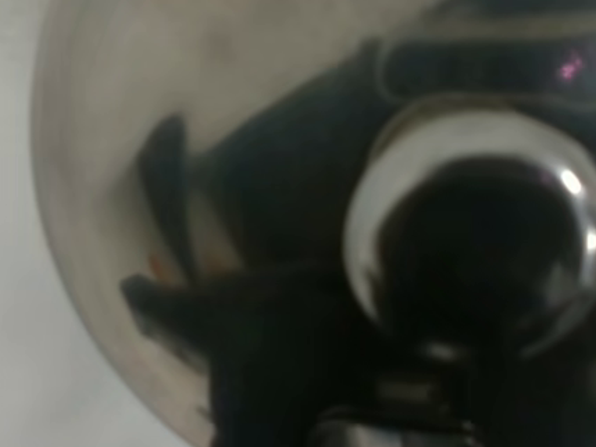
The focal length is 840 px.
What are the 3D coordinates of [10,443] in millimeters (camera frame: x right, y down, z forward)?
(-70, 54, 213)

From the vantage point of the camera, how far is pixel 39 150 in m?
0.181

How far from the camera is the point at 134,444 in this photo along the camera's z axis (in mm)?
210

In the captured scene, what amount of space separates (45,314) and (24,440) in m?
0.035

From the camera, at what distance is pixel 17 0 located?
0.592ft

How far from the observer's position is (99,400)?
0.207m

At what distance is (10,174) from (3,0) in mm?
37

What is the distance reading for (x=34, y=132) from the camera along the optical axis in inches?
7.23

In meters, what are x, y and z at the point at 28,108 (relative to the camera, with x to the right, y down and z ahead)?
(-0.058, -0.025, 0.187)

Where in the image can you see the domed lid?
(214, 100)

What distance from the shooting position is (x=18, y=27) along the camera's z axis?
0.597 feet

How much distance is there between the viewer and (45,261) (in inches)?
7.78

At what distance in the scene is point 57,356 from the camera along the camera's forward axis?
0.671 feet
